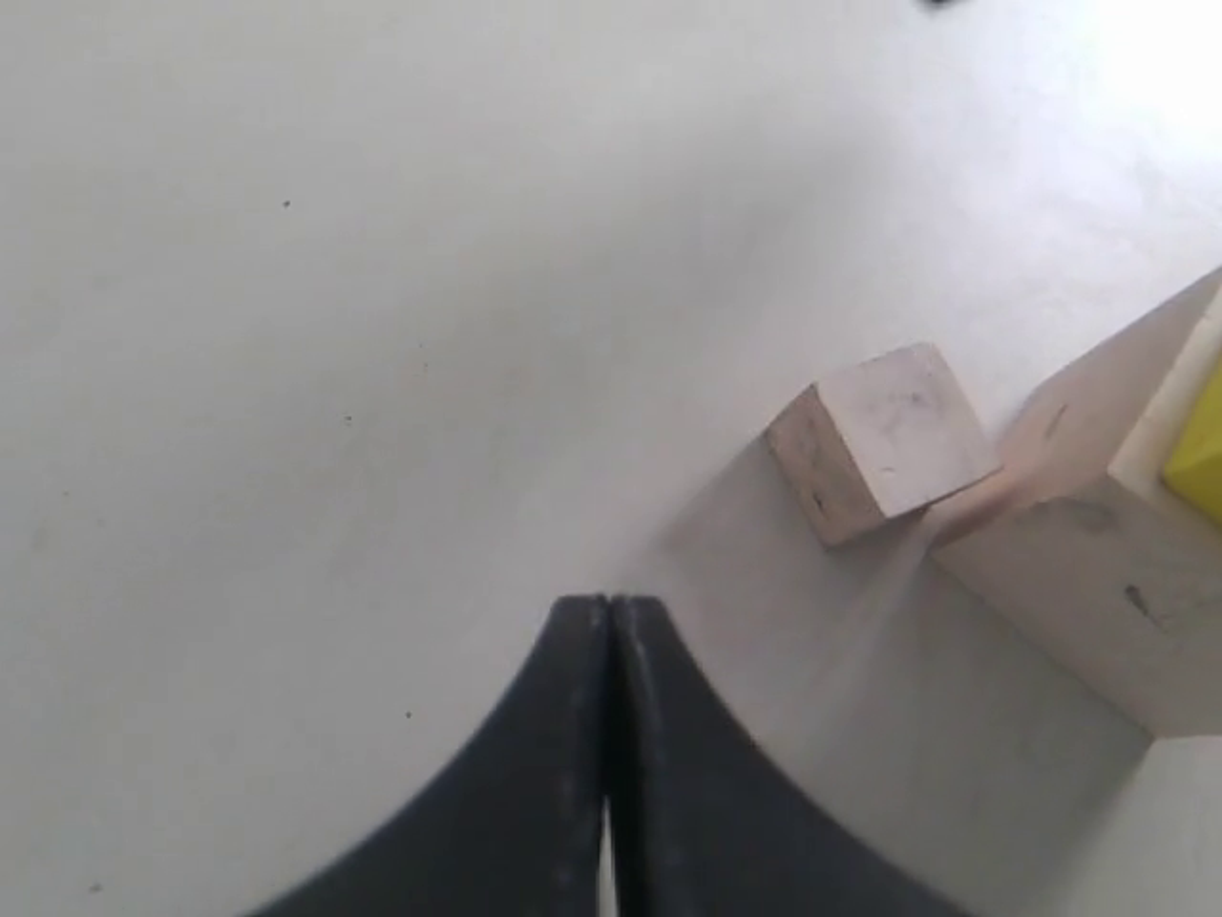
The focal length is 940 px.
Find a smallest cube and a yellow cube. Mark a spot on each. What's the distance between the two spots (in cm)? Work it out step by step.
Smallest cube: pixel (883, 440), depth ≈ 24.0 cm
Yellow cube: pixel (1203, 449), depth ≈ 19.3 cm
Gap in the image plane ≈ 5.1 cm
Depth gap = 24.0 − 19.3 = 4.7 cm
Straight-line distance = √(gap in the image plane² + depth gap²) = √(5.1² + 4.7²) = 6.9 cm
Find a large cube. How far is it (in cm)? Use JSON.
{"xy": [1098, 562], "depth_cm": 22.5}
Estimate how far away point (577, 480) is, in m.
0.265
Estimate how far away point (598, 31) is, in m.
0.325
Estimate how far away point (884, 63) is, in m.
0.343
